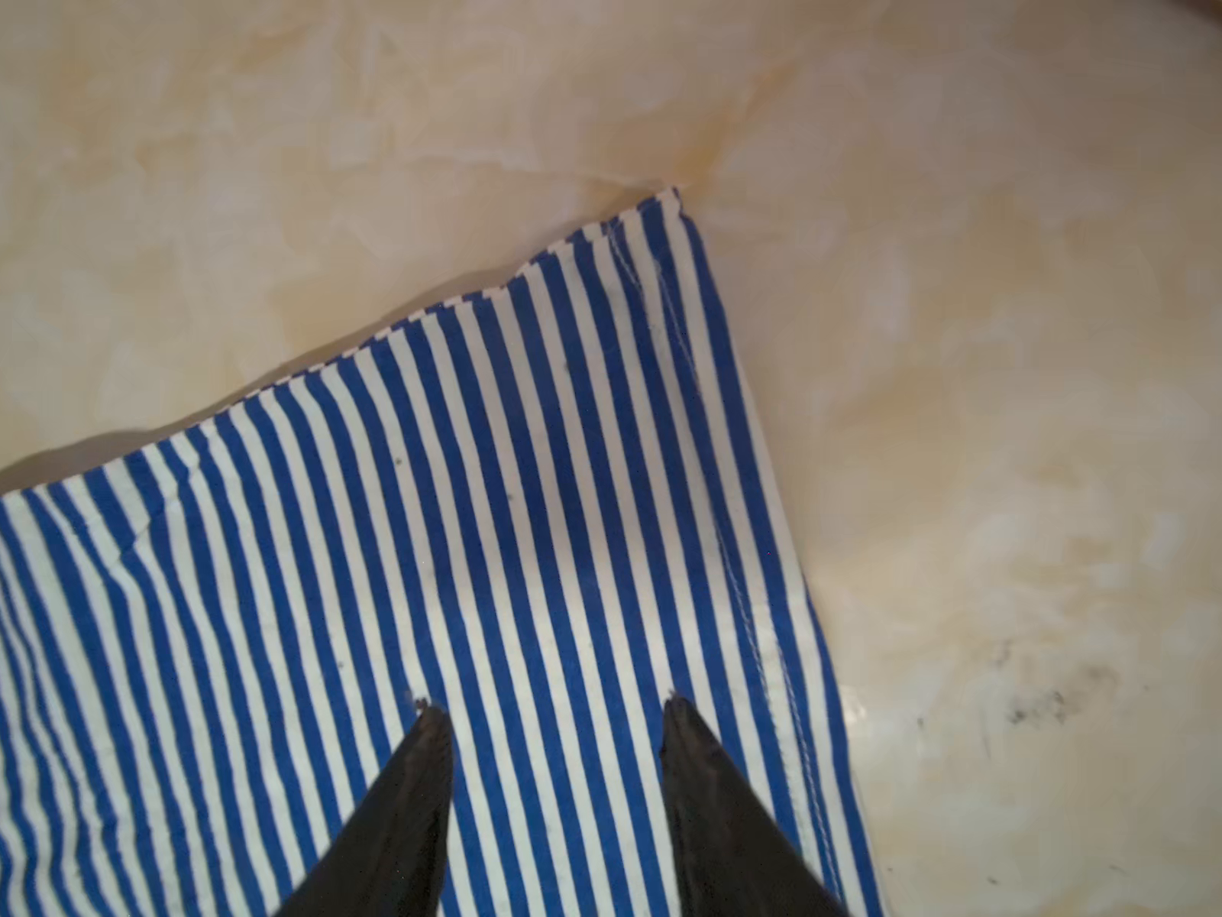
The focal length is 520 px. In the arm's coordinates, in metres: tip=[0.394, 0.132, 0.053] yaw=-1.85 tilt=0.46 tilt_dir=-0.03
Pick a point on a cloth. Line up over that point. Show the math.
Cloth: pixel (480, 520)
Going straight down, the gripper lands at: (570, 641)
Offset right in the picture: about -0.023 m
Offset up in the picture: about 0.030 m
Picture right, in the arm's axes = (cos(yaw), sin(yaw)) = (cos(-1.85), sin(-1.85)) = (-0.276, -0.961)
Picture up, in the arm's axes = (-sin(yaw), cos(yaw)) = (0.961, -0.276)
Move = offset right * picture right + offset up * picture up = -0.023 * (-0.276, -0.961) + 0.030 * (0.961, -0.276) = (0.035, 0.014) m
Target = tip + move = (0.394, 0.132) + (0.035, 0.014) = (0.429, 0.146) m
Distance to move = sqrt(0.035^2 + 0.014^2) = 0.038 m
Lined up already (within 0.02 m)? 0.038 >= 0.02, so no
